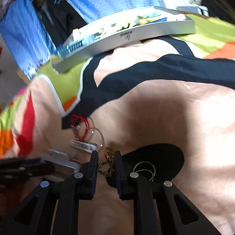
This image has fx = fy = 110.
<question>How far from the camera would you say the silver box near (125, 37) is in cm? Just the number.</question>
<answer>17.6</answer>
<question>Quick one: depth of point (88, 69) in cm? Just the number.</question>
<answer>20.6</answer>
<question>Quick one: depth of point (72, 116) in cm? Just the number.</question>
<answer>21.0</answer>
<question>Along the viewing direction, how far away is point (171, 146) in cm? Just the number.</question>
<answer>11.5</answer>
